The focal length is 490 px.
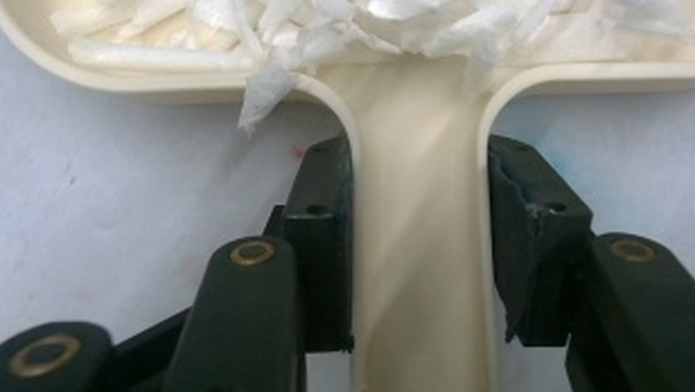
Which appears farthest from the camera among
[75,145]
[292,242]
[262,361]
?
[75,145]

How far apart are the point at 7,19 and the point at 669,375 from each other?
12.4 centimetres

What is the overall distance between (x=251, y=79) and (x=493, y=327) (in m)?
0.067

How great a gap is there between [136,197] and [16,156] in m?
0.032

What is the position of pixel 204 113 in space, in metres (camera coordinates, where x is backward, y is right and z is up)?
(-0.120, -0.034, 0.019)

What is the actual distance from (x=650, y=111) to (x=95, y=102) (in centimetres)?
13.0

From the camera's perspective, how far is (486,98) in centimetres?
9.8

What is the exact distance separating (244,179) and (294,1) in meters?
0.042

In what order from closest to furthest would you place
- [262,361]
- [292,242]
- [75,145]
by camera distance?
[262,361]
[292,242]
[75,145]

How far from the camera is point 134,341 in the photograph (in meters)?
0.066

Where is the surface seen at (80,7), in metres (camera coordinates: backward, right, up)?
(-0.110, -0.057, 0.040)

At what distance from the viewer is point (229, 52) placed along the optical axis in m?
0.101

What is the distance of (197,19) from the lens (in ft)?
0.344

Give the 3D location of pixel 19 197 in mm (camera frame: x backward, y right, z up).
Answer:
(-125, -79, 0)

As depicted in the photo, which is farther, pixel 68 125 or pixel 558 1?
pixel 68 125

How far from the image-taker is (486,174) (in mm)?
91

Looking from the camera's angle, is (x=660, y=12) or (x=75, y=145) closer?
(x=660, y=12)

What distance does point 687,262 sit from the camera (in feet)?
0.331

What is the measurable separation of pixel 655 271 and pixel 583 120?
2.07 inches

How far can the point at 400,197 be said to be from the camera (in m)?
0.099

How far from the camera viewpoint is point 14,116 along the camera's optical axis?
0.127 metres

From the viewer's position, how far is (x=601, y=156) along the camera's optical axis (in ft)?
0.346
